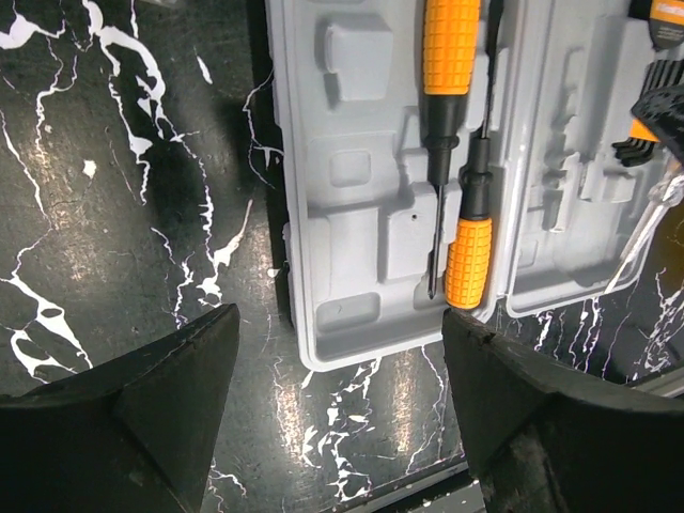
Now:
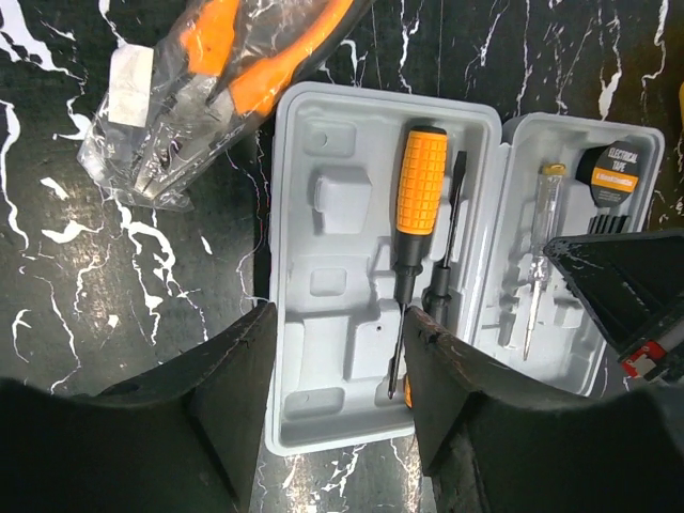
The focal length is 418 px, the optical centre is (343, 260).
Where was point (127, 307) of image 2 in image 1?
[107, 150]
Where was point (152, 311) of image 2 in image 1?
[139, 158]
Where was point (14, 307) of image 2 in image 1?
out of view
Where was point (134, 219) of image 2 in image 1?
[106, 23]
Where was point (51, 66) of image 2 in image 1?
out of view
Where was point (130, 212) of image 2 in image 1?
[101, 11]
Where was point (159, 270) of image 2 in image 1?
[145, 102]
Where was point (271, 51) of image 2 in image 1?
out of view
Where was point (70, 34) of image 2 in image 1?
out of view
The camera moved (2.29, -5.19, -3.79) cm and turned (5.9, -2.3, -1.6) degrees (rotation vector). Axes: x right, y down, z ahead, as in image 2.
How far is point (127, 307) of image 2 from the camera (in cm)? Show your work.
Same point in image 1: (107, 150)
Lens distortion: small
Without the rotation = (107, 150) rotated by (-5.9, 2.3, 1.6) degrees = (136, 191)
Disparity in y = 191 - 307 = -116 px
Pixels from centre = 191 - 260 = -69 px
Depth = (focal length * move down - pixels from centre * move ahead) / disparity = (418 * (-5.19) - (-69) * (-3.79)) / (-116) = (-2169.42 - 261.51) / (-116) = -2430.93 / (-116) = 21.0 cm
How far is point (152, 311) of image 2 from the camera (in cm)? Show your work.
Same point in image 1: (139, 158)
Lens distortion: small
Without the rotation = (139, 158) rotated by (-5.9, 2.3, 1.6) degrees = (165, 199)
Disparity in y = 199 - 311 = -112 px
Pixels from centre = 199 - 260 = -61 px
Depth = (focal length * move down - pixels from centre * move ahead) / disparity = (418 * (-5.19) - (-61) * (-3.79)) / (-112) = (-2169.42 - 231.19) / (-112) = -2400.61 / (-112) = 21.4 cm
